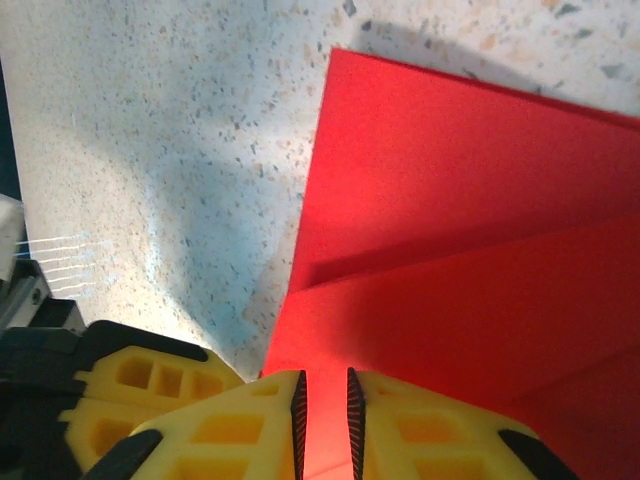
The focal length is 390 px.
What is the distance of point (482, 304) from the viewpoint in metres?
0.078

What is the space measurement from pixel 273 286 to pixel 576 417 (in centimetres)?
9.3

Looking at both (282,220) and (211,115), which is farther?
(211,115)

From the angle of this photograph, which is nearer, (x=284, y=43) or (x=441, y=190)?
(x=441, y=190)

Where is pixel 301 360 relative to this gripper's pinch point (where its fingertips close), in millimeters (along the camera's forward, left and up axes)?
(32, 8, -2)

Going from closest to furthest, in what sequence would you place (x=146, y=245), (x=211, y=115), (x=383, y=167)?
(x=383, y=167) → (x=211, y=115) → (x=146, y=245)

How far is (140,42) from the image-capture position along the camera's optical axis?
0.187 m

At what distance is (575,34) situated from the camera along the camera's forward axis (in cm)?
6.4

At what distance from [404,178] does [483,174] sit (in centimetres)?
1.8

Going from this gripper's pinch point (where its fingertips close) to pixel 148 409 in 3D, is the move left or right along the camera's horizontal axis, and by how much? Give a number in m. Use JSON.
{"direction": "left", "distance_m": 0.052}

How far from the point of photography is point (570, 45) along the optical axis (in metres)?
0.064

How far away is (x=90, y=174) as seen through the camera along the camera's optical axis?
28.5 cm

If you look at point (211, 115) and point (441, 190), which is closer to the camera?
point (441, 190)

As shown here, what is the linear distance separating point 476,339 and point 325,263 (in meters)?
0.046

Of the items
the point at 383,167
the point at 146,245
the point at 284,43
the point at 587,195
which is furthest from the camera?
the point at 146,245

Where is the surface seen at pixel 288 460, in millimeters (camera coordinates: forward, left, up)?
(65, 5, -36)

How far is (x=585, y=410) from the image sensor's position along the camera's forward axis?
69 millimetres

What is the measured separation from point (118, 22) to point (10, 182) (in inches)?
19.56

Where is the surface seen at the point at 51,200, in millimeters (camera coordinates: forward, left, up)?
(408, 284, 46)

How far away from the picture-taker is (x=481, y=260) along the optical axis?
0.249ft

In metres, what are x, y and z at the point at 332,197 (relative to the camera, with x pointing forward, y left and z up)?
(0.103, -0.003, 0.012)

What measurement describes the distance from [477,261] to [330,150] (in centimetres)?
4.7

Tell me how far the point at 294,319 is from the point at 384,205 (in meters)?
0.050

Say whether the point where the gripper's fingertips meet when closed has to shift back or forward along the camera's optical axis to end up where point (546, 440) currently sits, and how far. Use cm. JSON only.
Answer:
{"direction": "back", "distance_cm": 1.9}

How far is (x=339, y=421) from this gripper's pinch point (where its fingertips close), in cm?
3.1

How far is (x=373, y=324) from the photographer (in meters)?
0.099

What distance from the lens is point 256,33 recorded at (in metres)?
0.123
